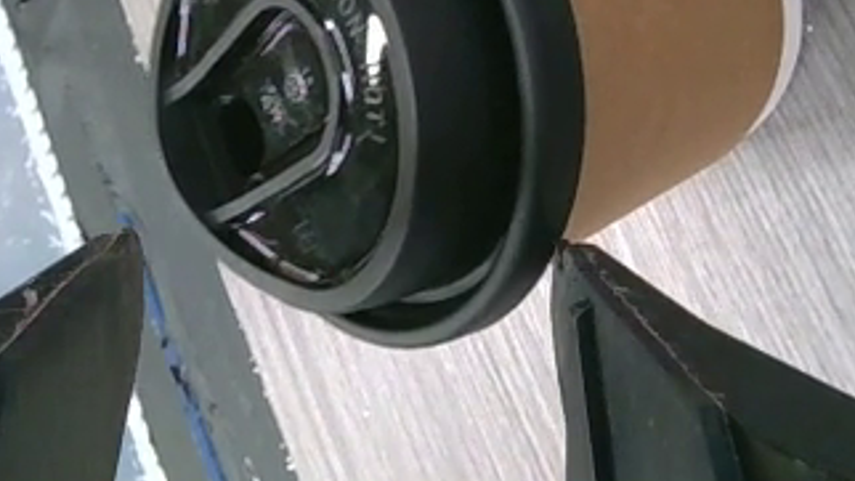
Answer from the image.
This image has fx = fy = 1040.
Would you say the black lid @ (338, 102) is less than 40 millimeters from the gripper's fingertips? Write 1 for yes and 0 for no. 1
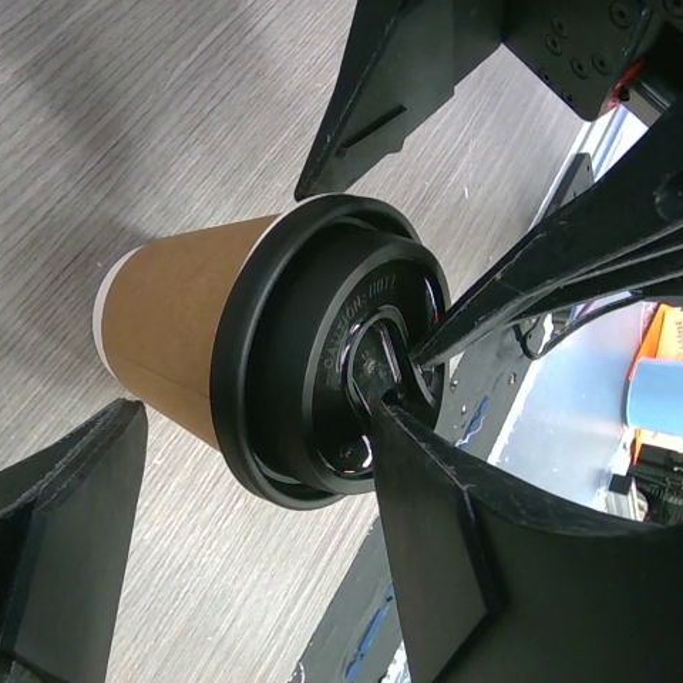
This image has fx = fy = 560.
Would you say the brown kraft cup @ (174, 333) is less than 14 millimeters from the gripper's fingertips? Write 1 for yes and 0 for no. 0
